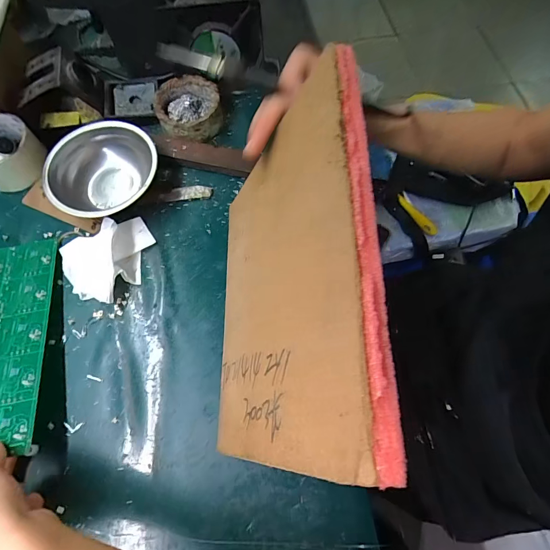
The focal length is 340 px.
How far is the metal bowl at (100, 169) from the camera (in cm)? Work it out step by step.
Edge pixels: (43, 169), (156, 169)
Physical size ≈ 13.4 cm
Size in pixels = 156 − 43 = 113 px
Depth = focal length × physical size ÷ size in pixels = 340 × 13.4 ÷ 113 = 40.3 cm
